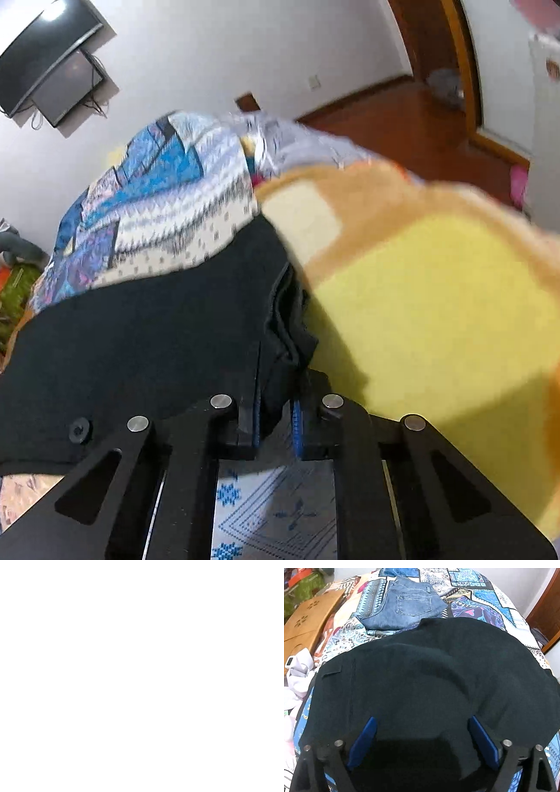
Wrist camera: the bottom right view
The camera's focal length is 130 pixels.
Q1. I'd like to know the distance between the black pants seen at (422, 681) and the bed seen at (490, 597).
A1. 622 mm

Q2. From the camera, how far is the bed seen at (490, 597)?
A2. 460 mm

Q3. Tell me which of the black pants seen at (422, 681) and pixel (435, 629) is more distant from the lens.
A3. pixel (435, 629)

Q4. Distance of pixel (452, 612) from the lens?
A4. 260 mm

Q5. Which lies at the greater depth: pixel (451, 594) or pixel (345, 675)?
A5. pixel (451, 594)

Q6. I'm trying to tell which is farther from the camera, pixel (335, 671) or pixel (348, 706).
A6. pixel (335, 671)

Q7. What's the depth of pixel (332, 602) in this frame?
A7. 374 mm

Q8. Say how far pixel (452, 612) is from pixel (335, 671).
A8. 269 mm

